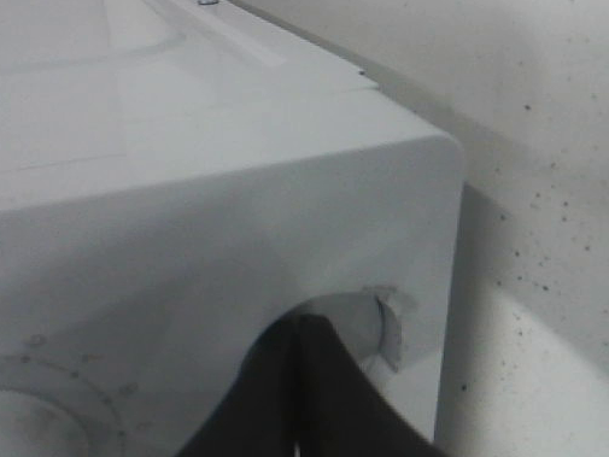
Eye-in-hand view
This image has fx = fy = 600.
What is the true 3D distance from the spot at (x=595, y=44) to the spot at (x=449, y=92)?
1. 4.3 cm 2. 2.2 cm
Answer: 1.
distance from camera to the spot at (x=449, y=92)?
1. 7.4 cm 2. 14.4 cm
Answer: 2.
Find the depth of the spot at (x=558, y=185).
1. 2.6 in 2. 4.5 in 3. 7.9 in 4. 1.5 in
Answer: 2.
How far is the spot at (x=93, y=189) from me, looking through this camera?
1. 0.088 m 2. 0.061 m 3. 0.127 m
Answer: 1.
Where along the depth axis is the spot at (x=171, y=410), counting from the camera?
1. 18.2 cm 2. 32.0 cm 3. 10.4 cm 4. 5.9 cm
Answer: 3.
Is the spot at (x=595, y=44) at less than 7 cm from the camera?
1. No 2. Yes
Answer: 1.
